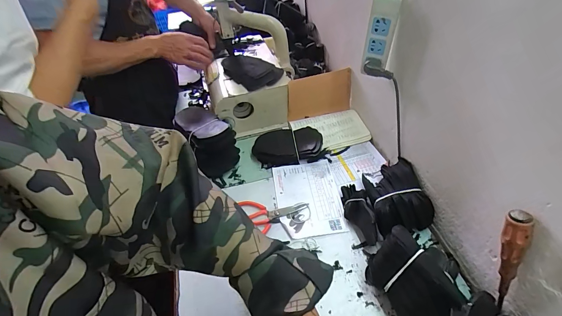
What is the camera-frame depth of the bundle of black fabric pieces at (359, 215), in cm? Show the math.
Edges: (347, 185), (371, 246)
Physical size across the line of sight ≈ 14.1 cm
Size in pixels = √((371 − 347)² + (246 − 185)²) = 66 px
Focal length ≈ 300 px
Depth = focal length × physical size / size in pixels = 300 × 14.1 / 66 = 64.1 cm
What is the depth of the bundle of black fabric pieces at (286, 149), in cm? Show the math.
Edges: (251, 151), (322, 142)
Physical size across the line of sight ≈ 19.3 cm
Size in pixels = √((322 − 251)² + (151 − 142)²) = 72 px
Depth = focal length × physical size / size in pixels = 300 × 19.3 / 72 = 80.4 cm
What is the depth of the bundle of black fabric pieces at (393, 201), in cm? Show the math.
Edges: (382, 165), (412, 230)
Physical size across the line of sight ≈ 15.7 cm
Size in pixels = √((412 − 382)² + (230 − 165)²) = 72 px
Depth = focal length × physical size / size in pixels = 300 × 15.7 / 72 = 65.4 cm
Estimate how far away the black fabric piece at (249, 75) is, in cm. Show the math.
Edges: (223, 59), (274, 84)
Physical size across the line of sight ≈ 15.8 cm
Size in pixels = √((274 − 223)² + (84 − 59)²) = 57 px
Depth = focal length × physical size / size in pixels = 300 × 15.8 / 57 = 83.2 cm
